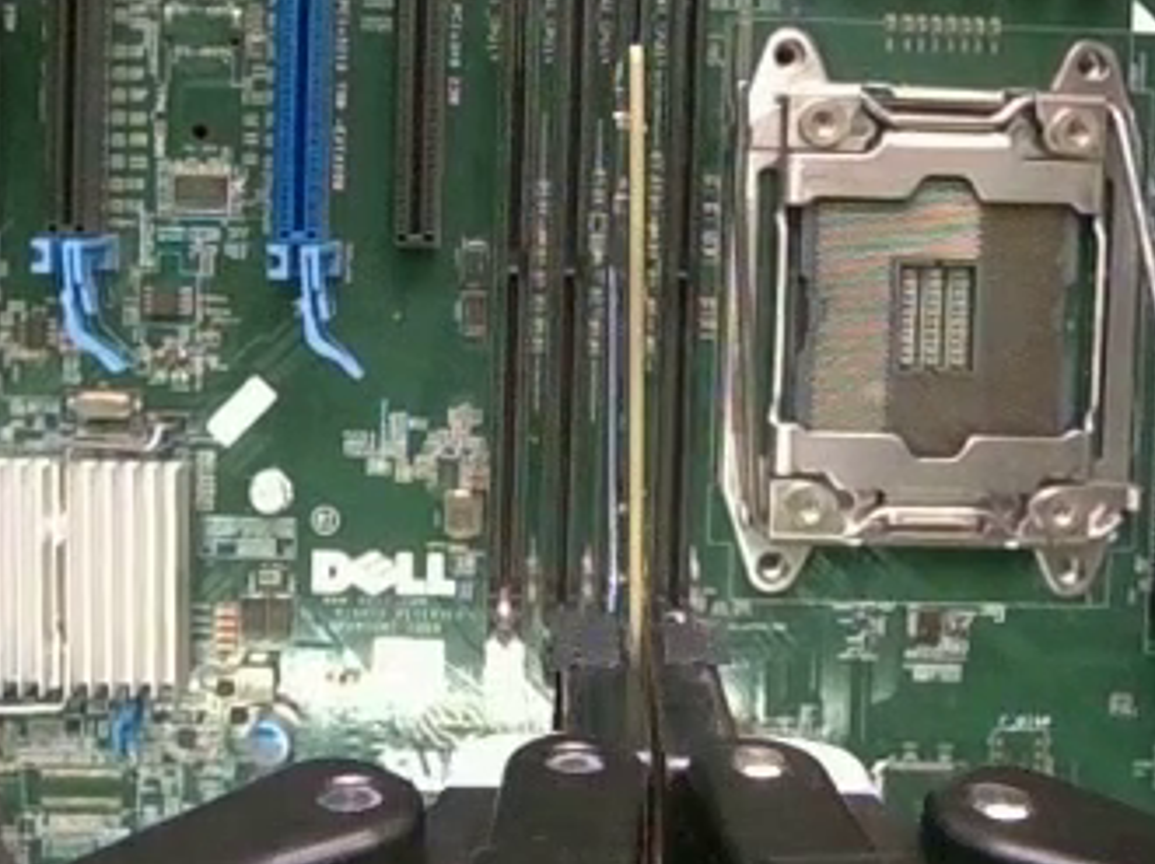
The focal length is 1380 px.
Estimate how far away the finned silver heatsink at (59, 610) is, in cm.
24.7
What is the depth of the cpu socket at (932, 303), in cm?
25.2
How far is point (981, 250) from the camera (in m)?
0.251
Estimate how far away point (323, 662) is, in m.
0.254
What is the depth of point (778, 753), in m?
0.114
